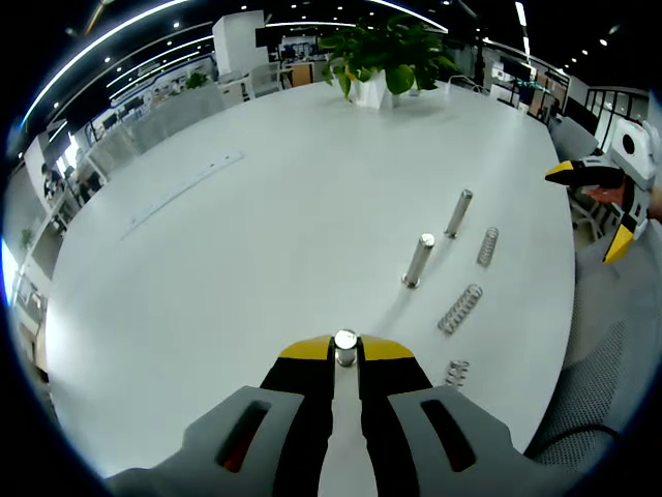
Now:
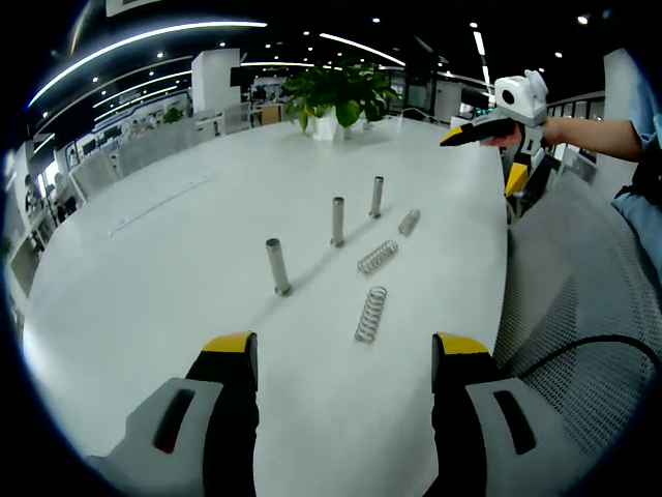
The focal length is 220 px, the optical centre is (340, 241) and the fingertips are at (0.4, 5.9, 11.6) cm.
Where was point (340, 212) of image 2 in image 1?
[424, 252]
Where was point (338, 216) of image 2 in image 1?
[420, 258]
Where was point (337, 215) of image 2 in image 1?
[419, 257]
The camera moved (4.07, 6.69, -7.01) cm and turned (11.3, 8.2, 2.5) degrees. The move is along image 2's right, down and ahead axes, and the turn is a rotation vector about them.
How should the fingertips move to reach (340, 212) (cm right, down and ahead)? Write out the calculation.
In image 1: (424, 252)
Lens distortion: small
Without the rotation = (424, 252) rotated by (-11.3, -8.2, -2.5) degrees = (393, 292)
Disparity in y = 292 - 212 = 80 px
Pixels from centre = 292 - 241 = 51 px
Depth = (focal length * move down - pixels from centre * move ahead) / disparity = (220 * 6.69 - 51 * (-7.01)) / 80 = (1471.8 - (-357.51)) / 80 = 1829.31 / 80 = 22.9 cm
Right of the camera = (x - centre x) * depth / focal length = (340 - 340) * 22.9 / 220 = 0.0 cm
Down from the camera = (y - centre y) * depth / focal length = (212 - 241) * 22.9 / 220 = -3.0 cm
Offset = (right, down, depth) - fingertips = (0.0, -3.0, 22.9) - (0.4, 5.9, 11.6) = (-0.4, -8.9, 11.3) cm
Between the fingers? no
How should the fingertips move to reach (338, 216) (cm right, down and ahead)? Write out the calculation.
In image 1: (420, 258)
Lens distortion: small
Without the rotation = (420, 258) rotated by (-11.3, -8.2, -2.5) degrees = (389, 298)
Disparity in y = 298 - 216 = 82 px
Pixels from centre = 298 - 241 = 57 px
Depth = (focal length * move down - pixels from centre * move ahead) / disparity = (220 * 6.69 - 57 * (-7.01)) / 82 = (1471.8 - (-399.57)) / 82 = 1871.37 / 82 = 22.8 cm
Right of the camera = (x - centre x) * depth / focal length = (338 - 340) * 22.8 / 220 = -0.2 cm
Down from the camera = (y - centre y) * depth / focal length = (216 - 241) * 22.8 / 220 = -2.6 cm
Offset = (right, down, depth) - fingertips = (-0.2, -2.6, 22.8) - (0.4, 5.9, 11.6) = (-0.6, -8.5, 11.2) cm
Between the fingers? no
